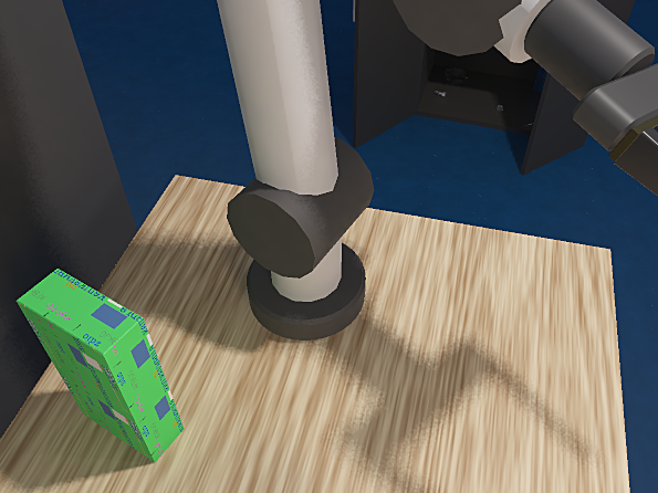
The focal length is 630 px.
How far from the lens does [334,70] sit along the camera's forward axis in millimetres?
2257

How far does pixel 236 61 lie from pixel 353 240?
1.092 feet

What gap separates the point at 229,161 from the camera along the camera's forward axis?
1905 millimetres

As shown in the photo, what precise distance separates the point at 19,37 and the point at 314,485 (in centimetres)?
53.7

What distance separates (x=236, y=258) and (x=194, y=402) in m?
0.191

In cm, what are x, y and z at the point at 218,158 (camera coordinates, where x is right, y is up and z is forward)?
(-33.2, 26.6, 191.6)

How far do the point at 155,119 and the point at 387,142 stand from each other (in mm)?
751

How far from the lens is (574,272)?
73.0 centimetres

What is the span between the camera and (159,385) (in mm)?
535

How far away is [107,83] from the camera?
7.212 ft

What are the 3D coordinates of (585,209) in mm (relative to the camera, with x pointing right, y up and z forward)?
(732, 106, 1750)

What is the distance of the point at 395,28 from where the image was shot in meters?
1.754

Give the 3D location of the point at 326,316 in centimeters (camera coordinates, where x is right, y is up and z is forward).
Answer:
(-0.2, -7.2, 64.9)

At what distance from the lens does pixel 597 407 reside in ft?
2.002

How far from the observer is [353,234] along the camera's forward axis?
777 millimetres

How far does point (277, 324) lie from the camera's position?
657mm
